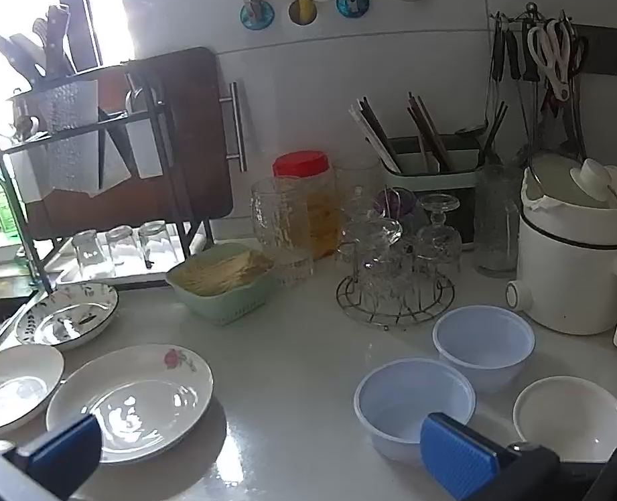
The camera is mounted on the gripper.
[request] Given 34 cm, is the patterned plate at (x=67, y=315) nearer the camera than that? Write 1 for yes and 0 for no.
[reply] 0
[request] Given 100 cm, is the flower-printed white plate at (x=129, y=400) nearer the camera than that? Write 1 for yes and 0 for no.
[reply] 1
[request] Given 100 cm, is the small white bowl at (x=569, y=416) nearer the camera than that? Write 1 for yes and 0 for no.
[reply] 1
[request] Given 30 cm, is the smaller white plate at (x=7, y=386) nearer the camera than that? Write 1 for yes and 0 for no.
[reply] 0
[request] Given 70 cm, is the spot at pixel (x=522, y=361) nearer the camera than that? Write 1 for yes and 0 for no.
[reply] 1
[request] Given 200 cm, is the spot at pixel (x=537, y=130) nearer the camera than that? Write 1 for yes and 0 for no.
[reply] 1
